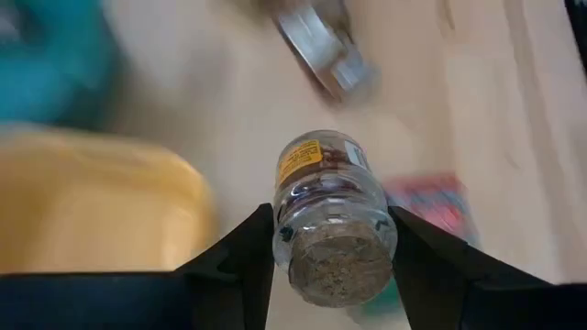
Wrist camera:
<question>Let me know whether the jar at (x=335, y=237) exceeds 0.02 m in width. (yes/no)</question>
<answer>yes</answer>
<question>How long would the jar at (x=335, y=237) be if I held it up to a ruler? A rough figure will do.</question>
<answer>0.07 m</answer>
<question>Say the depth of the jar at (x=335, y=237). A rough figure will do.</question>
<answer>0.08 m</answer>
